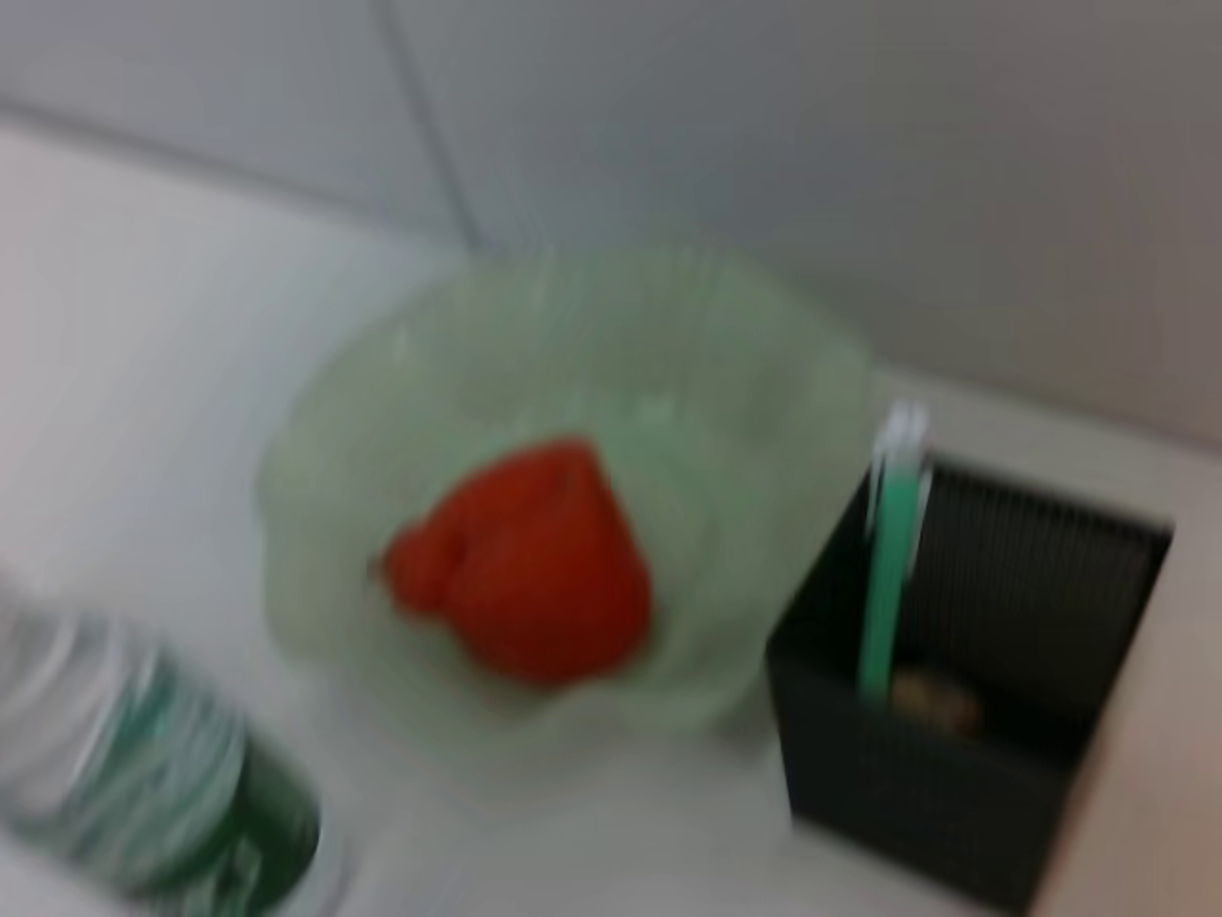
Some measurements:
[INFO] lens-to-orange located at [526, 564] distance: 35 cm.
[INFO] the orange located at [526, 564] aperture needed: 7 cm.
[INFO] point-to-point distance the green-and-white stick located at [888, 554]–the beige eraser located at [936, 702]: 8 cm.
[INFO] the pale-green fruit plate located at [573, 346]/the bottle located at [132, 784] farther from lens: The pale-green fruit plate.
[INFO] the pale-green fruit plate located at [573, 346] distance from the bottle located at [132, 784]: 24 cm.
